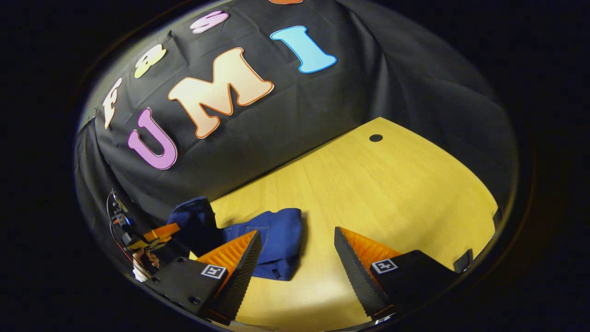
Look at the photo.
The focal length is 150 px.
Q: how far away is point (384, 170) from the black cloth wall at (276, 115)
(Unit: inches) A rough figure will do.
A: 19 in
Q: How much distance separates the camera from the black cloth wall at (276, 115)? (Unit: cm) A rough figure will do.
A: 58 cm
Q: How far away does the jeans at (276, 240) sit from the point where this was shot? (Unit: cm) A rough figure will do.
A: 35 cm
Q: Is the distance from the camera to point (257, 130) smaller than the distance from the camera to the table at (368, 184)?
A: no
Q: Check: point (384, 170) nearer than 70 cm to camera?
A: yes
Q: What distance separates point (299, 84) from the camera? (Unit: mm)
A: 515 mm
